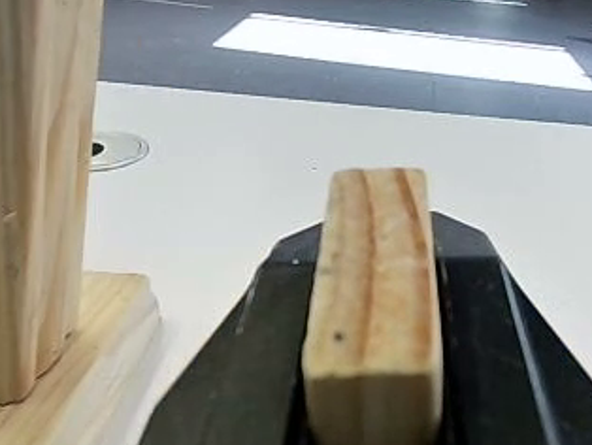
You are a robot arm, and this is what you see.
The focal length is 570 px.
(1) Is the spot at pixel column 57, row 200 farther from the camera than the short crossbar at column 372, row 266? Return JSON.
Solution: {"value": true}
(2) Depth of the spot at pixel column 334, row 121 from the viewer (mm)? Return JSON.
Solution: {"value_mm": 417}
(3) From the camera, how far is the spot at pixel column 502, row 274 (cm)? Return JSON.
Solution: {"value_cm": 6.8}
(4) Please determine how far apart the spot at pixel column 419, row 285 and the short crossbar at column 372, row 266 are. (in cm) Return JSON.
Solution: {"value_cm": 0.6}
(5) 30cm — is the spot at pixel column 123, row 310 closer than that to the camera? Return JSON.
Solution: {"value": true}
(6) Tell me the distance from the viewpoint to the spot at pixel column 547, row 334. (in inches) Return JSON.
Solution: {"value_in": 2.4}
